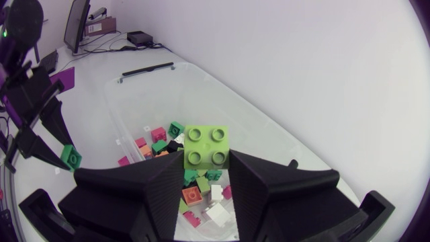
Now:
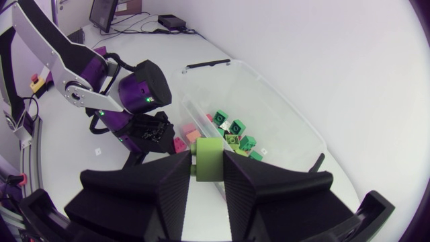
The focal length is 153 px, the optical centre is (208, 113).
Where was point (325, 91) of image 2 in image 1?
[300, 87]
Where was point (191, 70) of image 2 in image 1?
[127, 79]
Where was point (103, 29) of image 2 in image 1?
[72, 49]
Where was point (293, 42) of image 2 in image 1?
[258, 39]
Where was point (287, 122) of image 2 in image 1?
[245, 125]
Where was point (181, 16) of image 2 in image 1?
[149, 31]
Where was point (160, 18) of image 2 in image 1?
[129, 35]
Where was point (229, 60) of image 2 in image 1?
[172, 63]
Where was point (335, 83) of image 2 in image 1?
[310, 76]
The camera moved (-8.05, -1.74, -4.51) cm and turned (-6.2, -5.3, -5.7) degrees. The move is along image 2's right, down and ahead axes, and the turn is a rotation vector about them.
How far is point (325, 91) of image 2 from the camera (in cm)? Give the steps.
Same point in image 1: (300, 87)
Lens distortion: too large to triangulate
Depth by eye ≈ 43.2 cm
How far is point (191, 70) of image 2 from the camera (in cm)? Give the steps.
Same point in image 1: (127, 79)
Lens distortion: too large to triangulate
Depth by eye ≈ 29.1 cm
